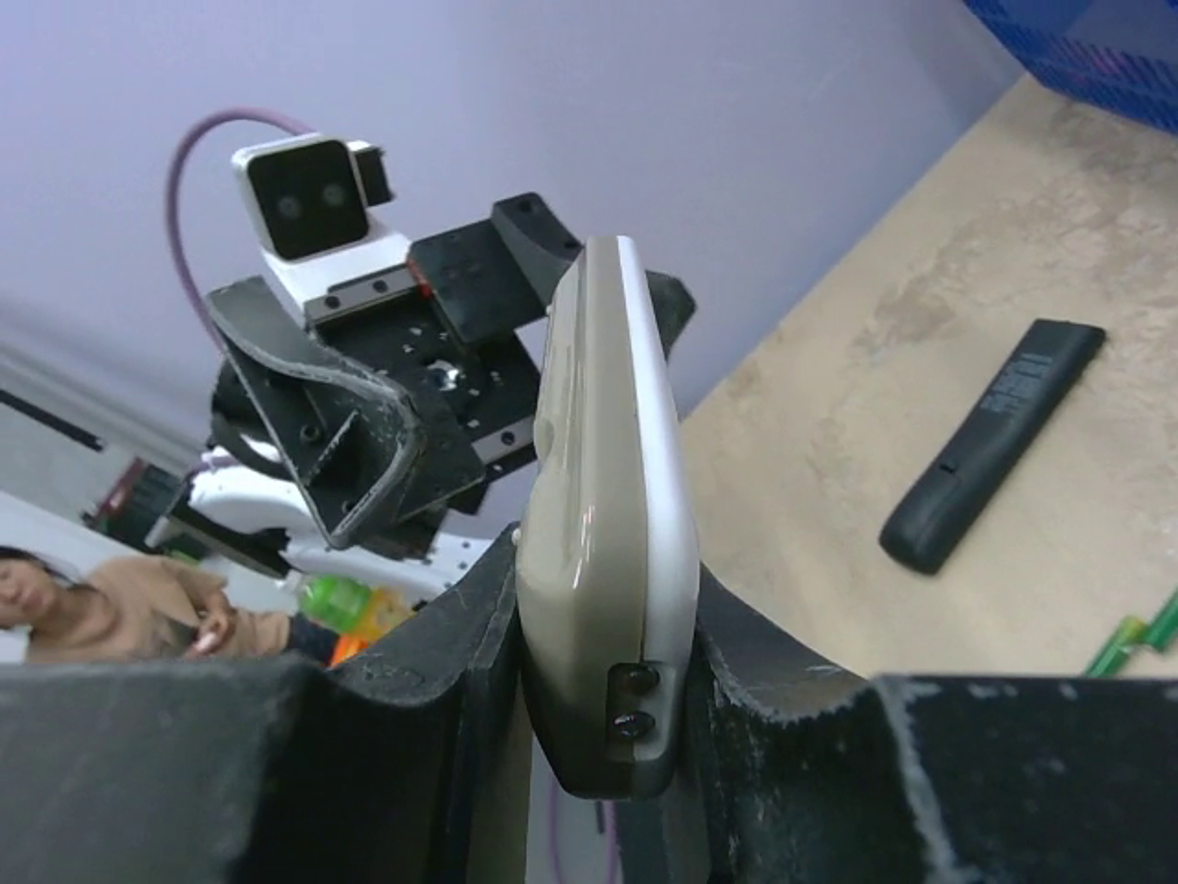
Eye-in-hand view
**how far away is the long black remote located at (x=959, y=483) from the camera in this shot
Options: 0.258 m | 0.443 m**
0.443 m

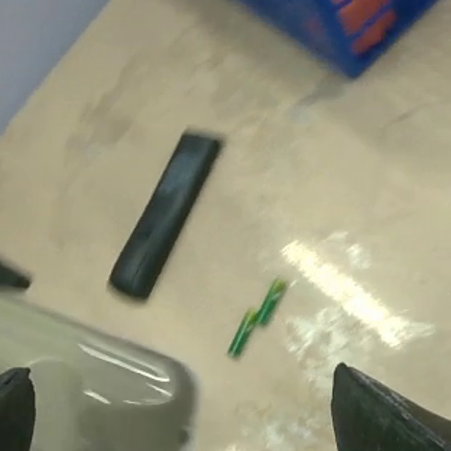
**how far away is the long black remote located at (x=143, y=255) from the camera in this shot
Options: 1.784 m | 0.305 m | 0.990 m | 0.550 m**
0.550 m

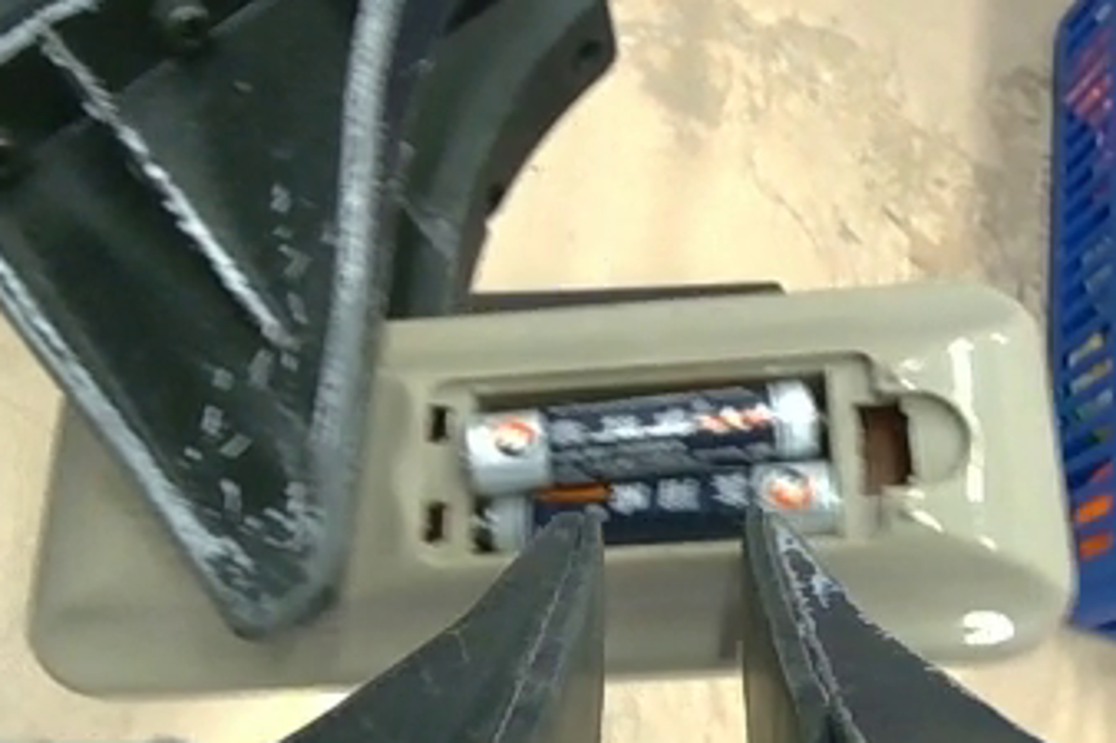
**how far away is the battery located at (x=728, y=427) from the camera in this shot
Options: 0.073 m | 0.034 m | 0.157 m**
0.157 m

